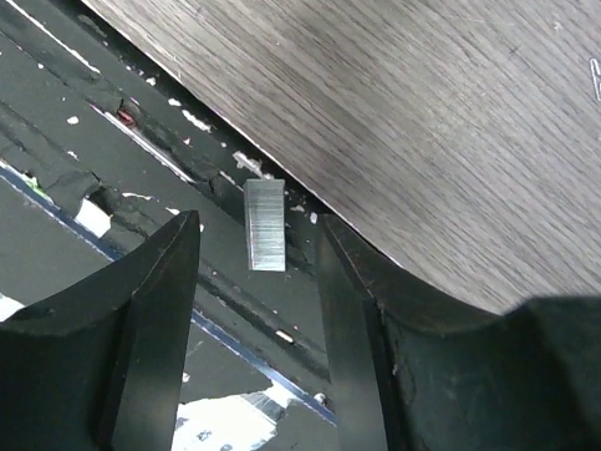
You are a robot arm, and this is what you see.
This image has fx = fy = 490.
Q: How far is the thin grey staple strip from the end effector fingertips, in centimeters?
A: 1.2
